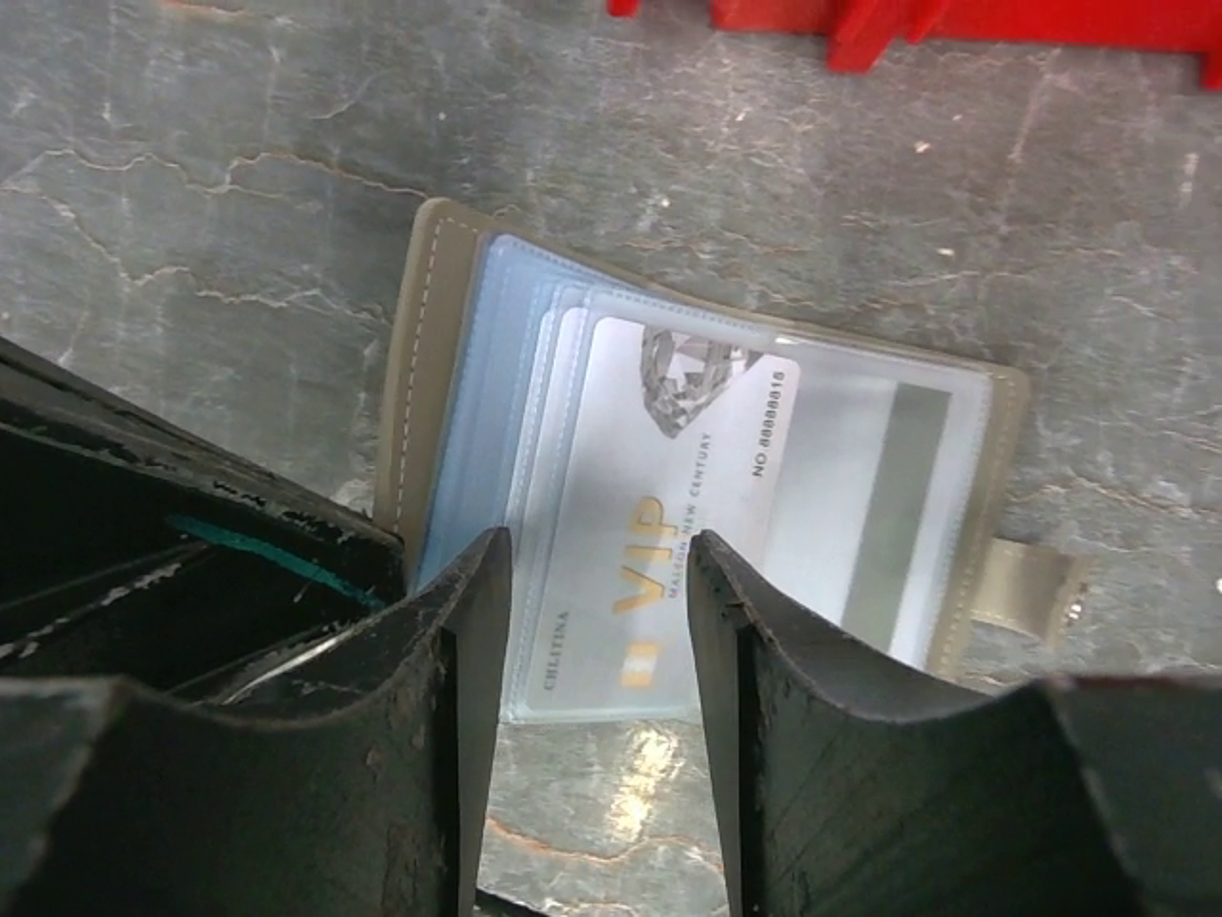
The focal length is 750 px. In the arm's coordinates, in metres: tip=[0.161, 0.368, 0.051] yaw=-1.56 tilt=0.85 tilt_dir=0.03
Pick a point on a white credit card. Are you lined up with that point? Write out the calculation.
White credit card: pixel (680, 430)
Where the gripper would land if it went straight down: (598, 543)
Offset right in the image ≈ 0.018 m
Offset up in the image ≈ 0.023 m
Image right, in the arm's axes = (cos(yaw), sin(yaw)) = (cos(-1.56), sin(-1.56)) = (0.011, -1.000)
Image up, in the arm's axes = (-sin(yaw), cos(yaw)) = (1.000, 0.011)
Move = offset right × image right + offset up × image up = 0.018 × (0.011, -1.000) + 0.023 × (1.000, 0.011) = (0.023, -0.018) m
Target = tip + move = (0.161, 0.368) + (0.023, -0.018) = (0.184, 0.350) m
Distance to move = √(0.023² + (-0.018)²) = 0.029 m
Lined up (within 0.02 m)? 0.029 ≥ 0.02, so no
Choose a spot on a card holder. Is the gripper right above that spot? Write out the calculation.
Card holder: pixel (541, 362)
Where the gripper would land if it went straight down: (598, 543)
Offset right in the image ≈ -0.010 m
Offset up in the image ≈ 0.036 m
Image right, in the arm's axes = (cos(yaw), sin(yaw)) = (cos(-1.56), sin(-1.56)) = (0.011, -1.000)
Image up, in the arm's axes = (-sin(yaw), cos(yaw)) = (1.000, 0.011)
Move = offset right × image right + offset up × image up = -0.010 × (0.011, -1.000) + 0.036 × (1.000, 0.011) = (0.036, 0.010) m
Target = tip + move = (0.161, 0.368) + (0.036, 0.010) = (0.197, 0.378) m
Distance to move = √(0.036² + 0.010²) = 0.037 m
Lined up (within 0.02 m)? 0.037 ≥ 0.02, so no
